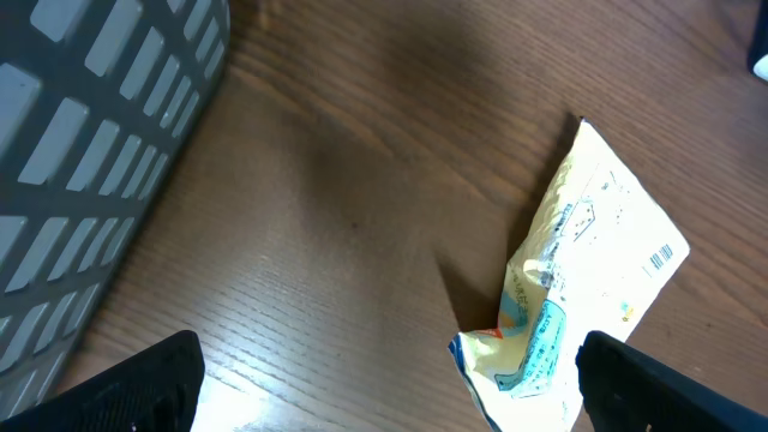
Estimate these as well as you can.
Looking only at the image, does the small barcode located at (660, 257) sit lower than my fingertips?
no
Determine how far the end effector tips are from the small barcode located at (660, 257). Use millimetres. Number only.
254
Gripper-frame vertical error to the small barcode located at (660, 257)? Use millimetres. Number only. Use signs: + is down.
70
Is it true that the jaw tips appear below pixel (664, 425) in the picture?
no
